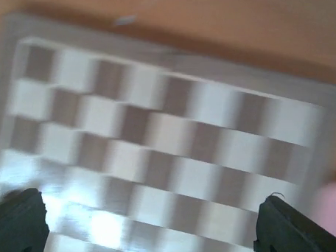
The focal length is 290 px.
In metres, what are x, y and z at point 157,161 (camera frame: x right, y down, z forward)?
(-0.009, 0.029, 0.236)

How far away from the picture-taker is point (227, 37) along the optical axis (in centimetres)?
24.6

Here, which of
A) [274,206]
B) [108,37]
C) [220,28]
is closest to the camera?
[274,206]

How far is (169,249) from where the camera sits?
24.5 centimetres

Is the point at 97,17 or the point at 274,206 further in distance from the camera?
the point at 97,17

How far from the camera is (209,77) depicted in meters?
0.226

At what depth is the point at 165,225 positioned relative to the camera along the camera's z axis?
24.2 centimetres

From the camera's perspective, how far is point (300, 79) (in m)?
0.229

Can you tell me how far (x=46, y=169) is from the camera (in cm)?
23.9

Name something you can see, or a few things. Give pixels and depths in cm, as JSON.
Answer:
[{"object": "board", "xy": [166, 115], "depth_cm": 23.0}]

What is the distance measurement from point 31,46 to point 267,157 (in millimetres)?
211

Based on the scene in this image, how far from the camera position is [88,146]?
235mm

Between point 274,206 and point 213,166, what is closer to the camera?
point 274,206

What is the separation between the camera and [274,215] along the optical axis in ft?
0.265

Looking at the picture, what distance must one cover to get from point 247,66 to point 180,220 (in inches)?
5.31

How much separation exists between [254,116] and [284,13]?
9.3 centimetres

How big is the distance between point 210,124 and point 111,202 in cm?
10.3

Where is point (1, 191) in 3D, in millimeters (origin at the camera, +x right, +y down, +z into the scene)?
(-143, 57, 242)
